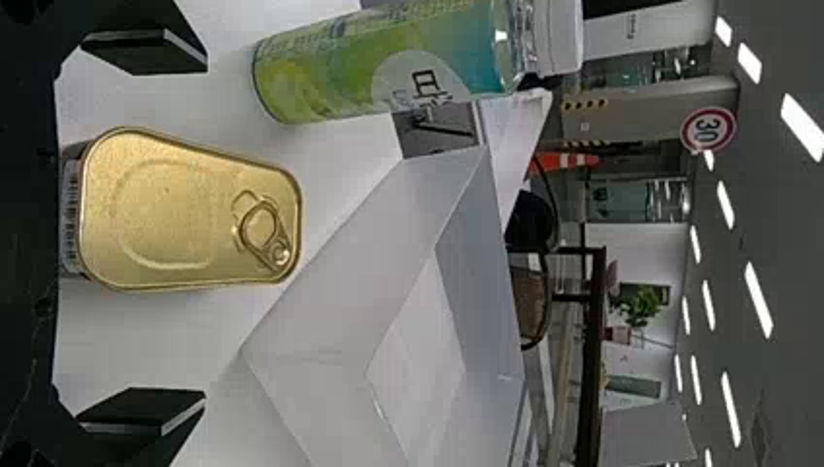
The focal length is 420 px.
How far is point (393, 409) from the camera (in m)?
0.403
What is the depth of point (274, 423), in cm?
26.6
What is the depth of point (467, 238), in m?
0.462
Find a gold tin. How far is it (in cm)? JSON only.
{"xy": [181, 213], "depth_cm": 15.8}
